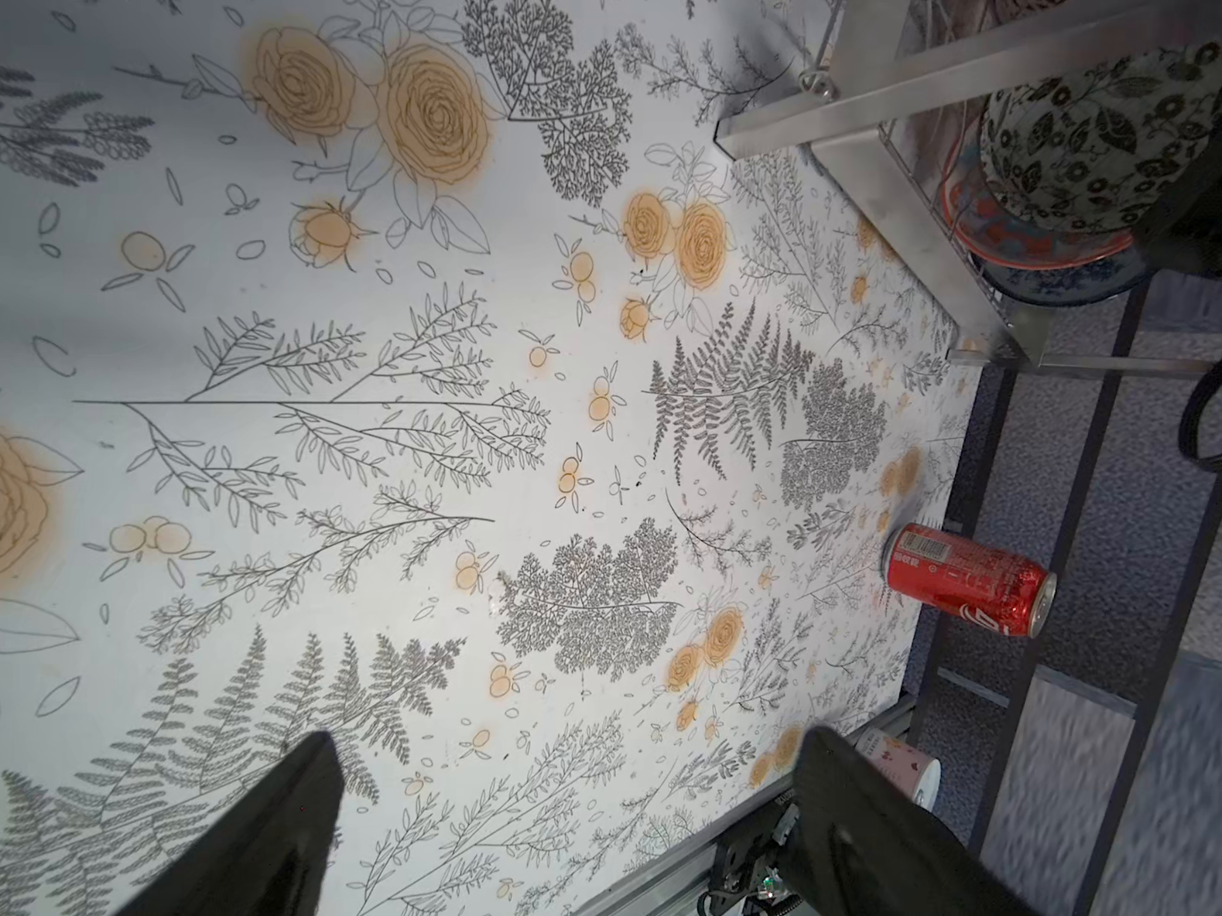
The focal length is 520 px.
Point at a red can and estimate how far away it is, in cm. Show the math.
Pixel: (967, 577)
Edge pixels: (952, 615), (979, 543)
Span in the image = √((979 − 952)² + (615 − 543)²) = 77 px
Actual span ≈ 6.3 cm
Depth = focal length × actual span / span in the image = 520 × 6.3 / 77 = 42.5 cm
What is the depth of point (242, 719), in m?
0.18
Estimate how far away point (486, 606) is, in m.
0.23
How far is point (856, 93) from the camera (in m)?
0.20
